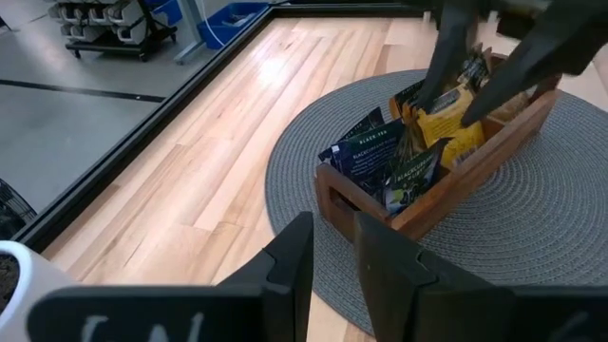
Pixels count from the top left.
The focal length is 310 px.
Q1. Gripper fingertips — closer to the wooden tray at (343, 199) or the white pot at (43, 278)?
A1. Of the wooden tray at (343, 199) and the white pot at (43, 278), the one the claw is nearest to is the wooden tray.

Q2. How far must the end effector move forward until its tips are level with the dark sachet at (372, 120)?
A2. The approach depth from the fingertips to the dark sachet at (372, 120) is about 5.9 in.

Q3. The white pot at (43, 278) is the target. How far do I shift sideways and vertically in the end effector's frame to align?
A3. Aligning the claw with the white pot at (43, 278) in the gripper's own frame takes 7.1 in to the left and 3.0 in down.

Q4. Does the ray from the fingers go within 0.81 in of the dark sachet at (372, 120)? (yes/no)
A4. No

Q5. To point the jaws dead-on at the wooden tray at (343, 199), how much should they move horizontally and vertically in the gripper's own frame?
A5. To center the wooden tray at (343, 199) on the tool axis, the gripper moves 0.7 in to the right and 1.6 in down.

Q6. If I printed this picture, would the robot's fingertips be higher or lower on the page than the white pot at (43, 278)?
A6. In the picture, the robot's fingertips appear higher than the white pot at (43, 278).

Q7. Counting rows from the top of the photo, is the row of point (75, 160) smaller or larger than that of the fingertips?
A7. The row number is smaller for point (75, 160).

